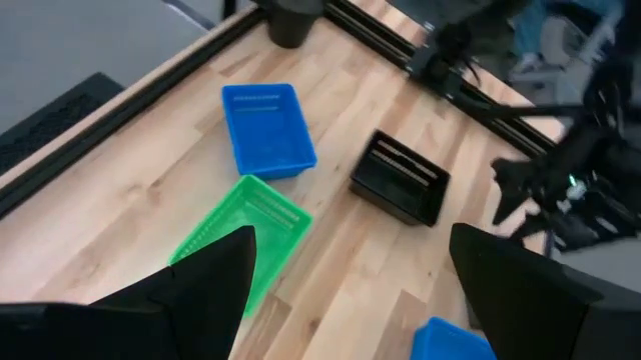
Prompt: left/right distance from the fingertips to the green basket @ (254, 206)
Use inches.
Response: 4.5 inches left

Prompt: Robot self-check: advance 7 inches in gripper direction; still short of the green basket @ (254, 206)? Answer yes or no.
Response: Yes

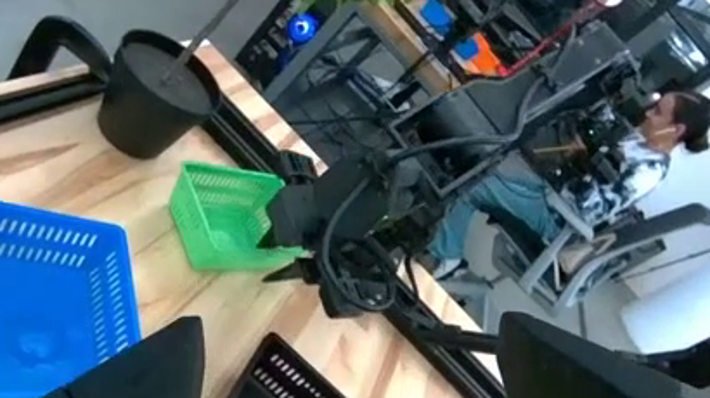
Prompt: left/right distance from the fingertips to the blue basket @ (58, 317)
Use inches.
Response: 8.2 inches left

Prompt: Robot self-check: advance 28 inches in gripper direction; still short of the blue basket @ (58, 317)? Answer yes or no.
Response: No

